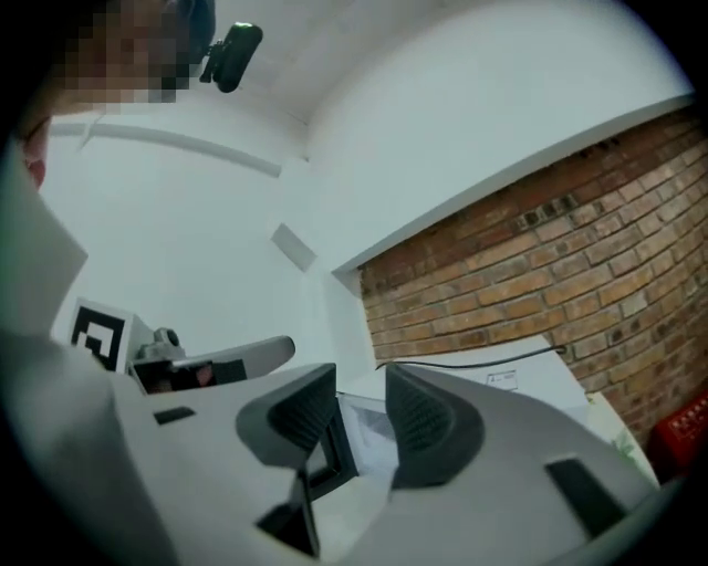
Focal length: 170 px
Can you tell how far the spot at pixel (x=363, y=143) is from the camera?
63.9 centimeters
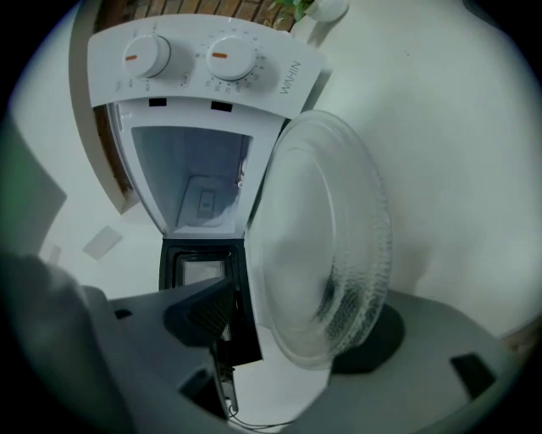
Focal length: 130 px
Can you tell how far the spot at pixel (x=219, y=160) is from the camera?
42.6 centimeters
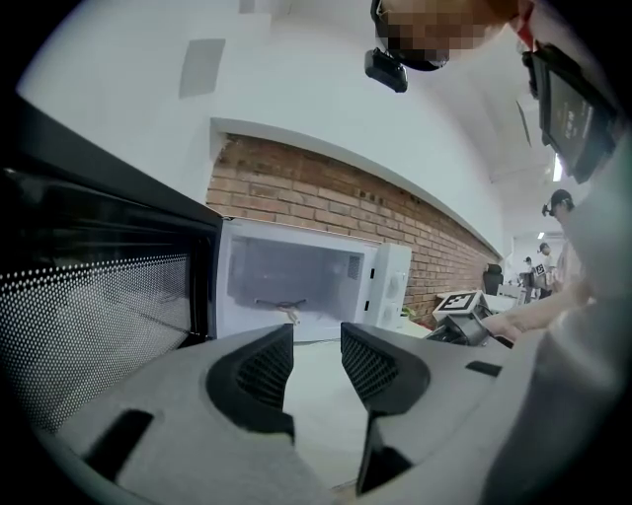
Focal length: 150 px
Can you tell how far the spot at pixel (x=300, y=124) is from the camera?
47.9 centimeters
